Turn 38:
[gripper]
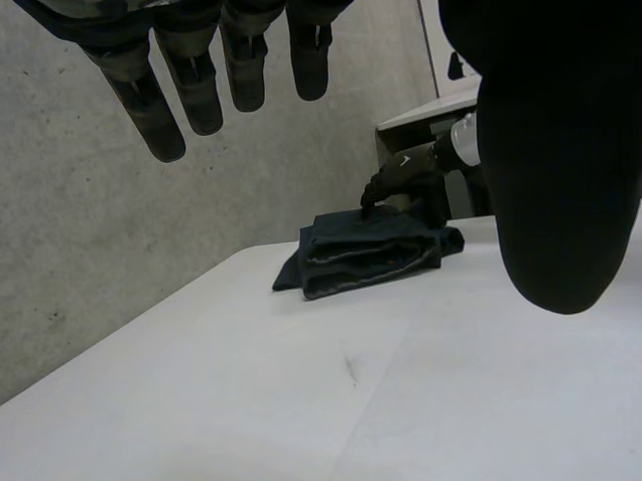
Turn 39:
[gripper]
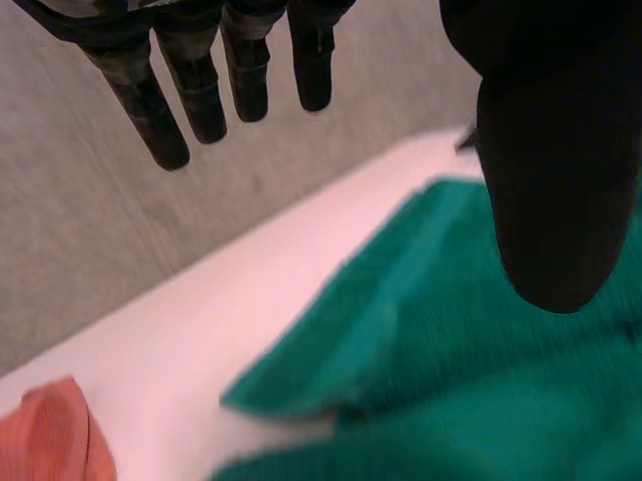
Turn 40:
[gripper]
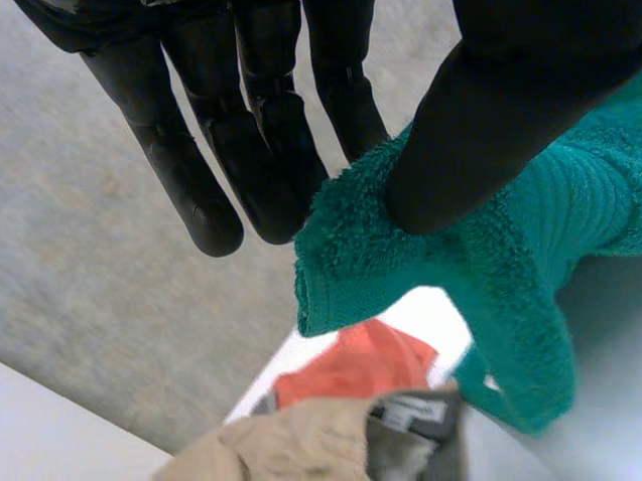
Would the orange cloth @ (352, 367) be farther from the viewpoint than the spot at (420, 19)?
No

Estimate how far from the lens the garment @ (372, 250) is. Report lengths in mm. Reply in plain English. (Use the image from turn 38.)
Looking through the camera, the garment @ (372, 250) is about 550 mm away.

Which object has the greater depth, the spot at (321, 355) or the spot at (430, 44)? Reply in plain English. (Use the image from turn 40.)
Of the spot at (321, 355) and the spot at (430, 44), the more remote from the camera is the spot at (430, 44).

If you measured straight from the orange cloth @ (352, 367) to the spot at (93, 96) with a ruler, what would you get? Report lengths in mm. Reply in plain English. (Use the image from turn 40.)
The real-world distance between the orange cloth @ (352, 367) and the spot at (93, 96) is approximately 577 mm.

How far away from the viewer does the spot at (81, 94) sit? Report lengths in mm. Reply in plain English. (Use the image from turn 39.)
The camera is separated from the spot at (81, 94) by 563 mm.

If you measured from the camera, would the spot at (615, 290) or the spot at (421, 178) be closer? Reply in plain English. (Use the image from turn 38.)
Comparing how far the spot at (615, 290) and the spot at (421, 178) are from the camera, the nearer is the spot at (615, 290).

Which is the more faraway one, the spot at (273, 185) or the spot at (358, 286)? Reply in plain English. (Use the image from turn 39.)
Comparing the spot at (358, 286) and the spot at (273, 185), the more distant object is the spot at (273, 185).

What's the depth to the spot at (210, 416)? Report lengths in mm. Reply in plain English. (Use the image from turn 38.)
Looking through the camera, the spot at (210, 416) is about 383 mm away.

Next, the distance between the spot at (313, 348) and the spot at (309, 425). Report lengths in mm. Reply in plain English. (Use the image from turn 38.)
As the crow flies, the spot at (313, 348) to the spot at (309, 425) is 117 mm.

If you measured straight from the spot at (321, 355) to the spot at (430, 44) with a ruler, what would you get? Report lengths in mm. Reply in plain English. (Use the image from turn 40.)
Taking depth into account, the spot at (321, 355) and the spot at (430, 44) are 674 mm apart.

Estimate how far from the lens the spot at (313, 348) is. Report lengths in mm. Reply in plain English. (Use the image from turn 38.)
By my estimate, the spot at (313, 348) is 443 mm from the camera.

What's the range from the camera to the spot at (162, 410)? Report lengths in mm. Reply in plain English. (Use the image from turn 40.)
The camera sees the spot at (162, 410) at a depth of 699 mm.

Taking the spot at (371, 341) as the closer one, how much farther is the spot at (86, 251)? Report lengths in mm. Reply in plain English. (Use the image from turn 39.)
The depth of the spot at (86, 251) exceeds that of the spot at (371, 341) by 277 mm.

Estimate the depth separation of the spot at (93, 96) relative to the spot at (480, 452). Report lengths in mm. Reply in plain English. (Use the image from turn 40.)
Measured from the camera, the spot at (93, 96) sits behind the spot at (480, 452) by 319 mm.

